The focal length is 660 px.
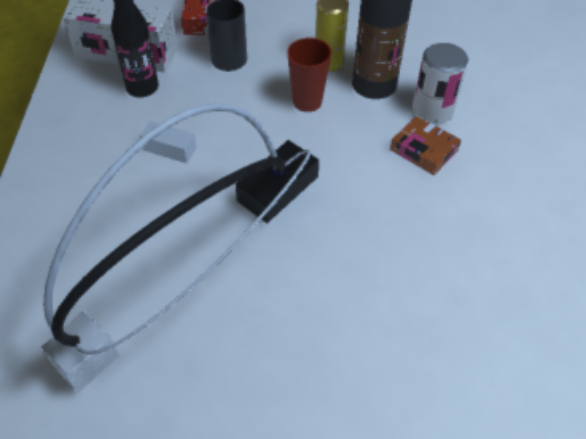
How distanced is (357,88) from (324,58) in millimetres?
94

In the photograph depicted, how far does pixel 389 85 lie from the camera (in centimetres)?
110.4

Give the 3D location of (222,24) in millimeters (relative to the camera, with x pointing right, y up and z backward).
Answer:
(-117, 327, -1076)

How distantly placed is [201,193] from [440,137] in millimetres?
472

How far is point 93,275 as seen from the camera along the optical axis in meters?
0.652

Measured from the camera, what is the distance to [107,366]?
33.10 inches

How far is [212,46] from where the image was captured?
1130 mm

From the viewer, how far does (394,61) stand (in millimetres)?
1062

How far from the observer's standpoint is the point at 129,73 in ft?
3.536

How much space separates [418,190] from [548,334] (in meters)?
0.261

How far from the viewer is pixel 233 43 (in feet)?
3.653

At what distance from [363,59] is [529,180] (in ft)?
1.012

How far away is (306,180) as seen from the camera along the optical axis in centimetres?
99.5

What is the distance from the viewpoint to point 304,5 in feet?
4.174

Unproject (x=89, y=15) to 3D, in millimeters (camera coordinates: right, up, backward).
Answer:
(-358, 362, -1109)

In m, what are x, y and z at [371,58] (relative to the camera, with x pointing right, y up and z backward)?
(0.126, 0.258, -1.052)
